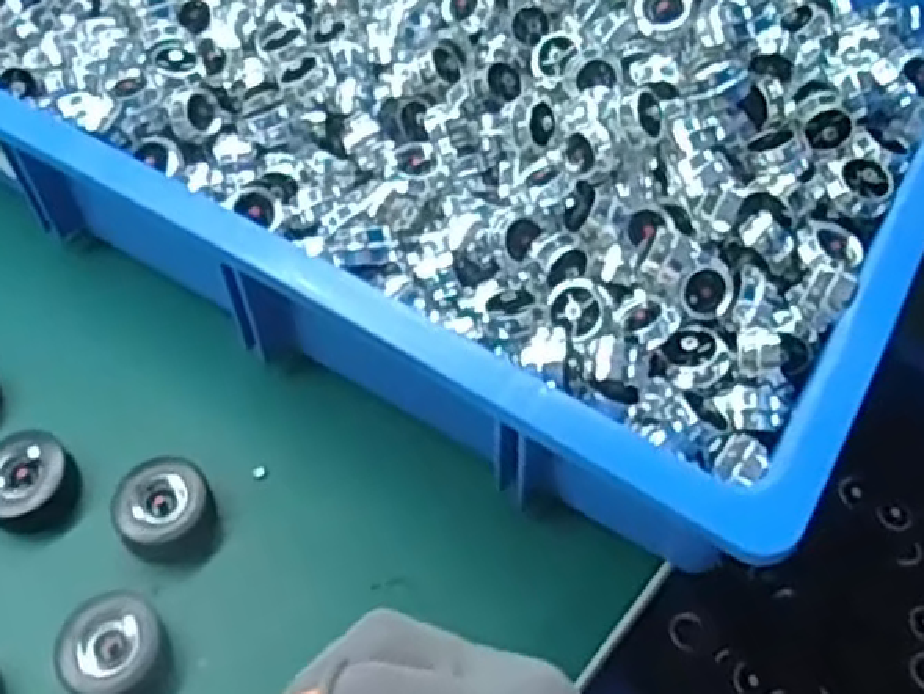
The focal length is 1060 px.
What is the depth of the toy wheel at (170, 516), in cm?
42.3
